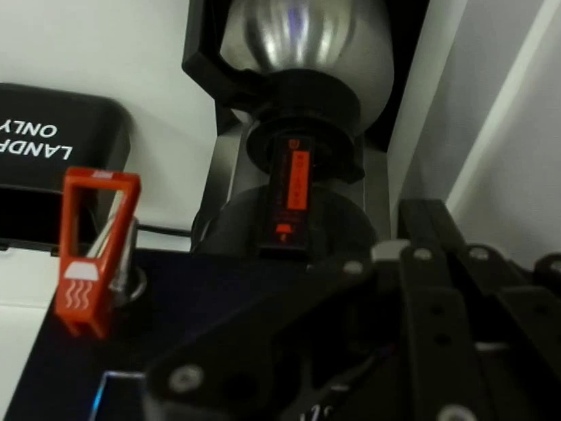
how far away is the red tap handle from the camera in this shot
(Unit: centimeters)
18.7
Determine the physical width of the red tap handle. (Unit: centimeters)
2.2
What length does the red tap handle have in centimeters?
6.0
